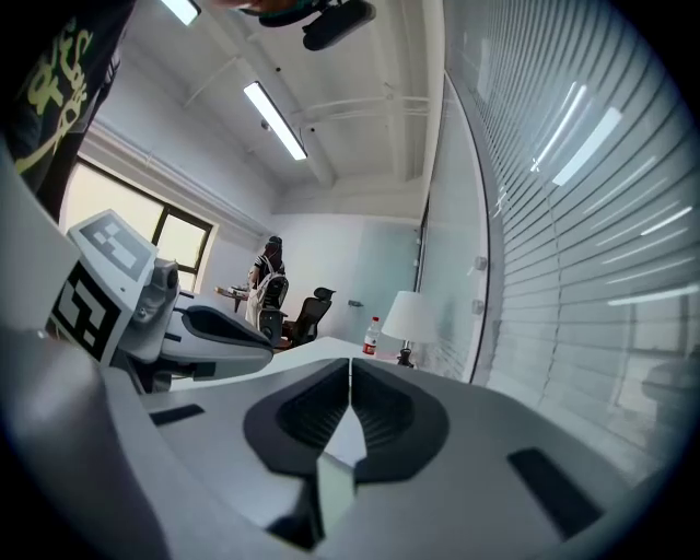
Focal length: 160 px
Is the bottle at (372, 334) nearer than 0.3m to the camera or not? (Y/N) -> N.
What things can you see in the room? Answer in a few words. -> Lamp, bottle, table, office chairs, window, blinds, ceiling lights, people
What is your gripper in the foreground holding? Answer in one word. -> Nothing
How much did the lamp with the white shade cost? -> I can't tell the lamp's price from this photo.
